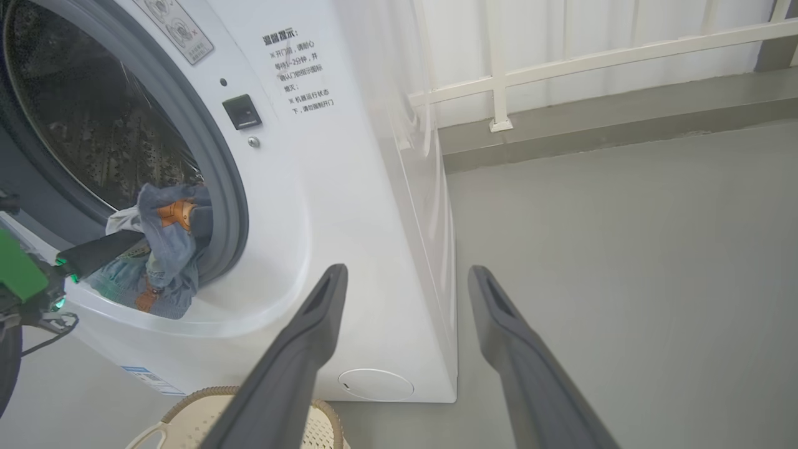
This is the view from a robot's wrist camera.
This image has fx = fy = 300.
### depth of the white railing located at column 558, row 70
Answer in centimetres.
I'd say 91.7 cm.

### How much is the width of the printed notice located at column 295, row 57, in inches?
1.2 in

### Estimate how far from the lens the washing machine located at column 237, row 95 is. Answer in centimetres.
Roughly 21.6 cm.

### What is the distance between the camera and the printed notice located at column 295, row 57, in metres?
The camera is 0.179 m from the printed notice located at column 295, row 57.

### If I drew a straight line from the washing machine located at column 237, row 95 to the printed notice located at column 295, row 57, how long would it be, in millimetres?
roughly 66 mm

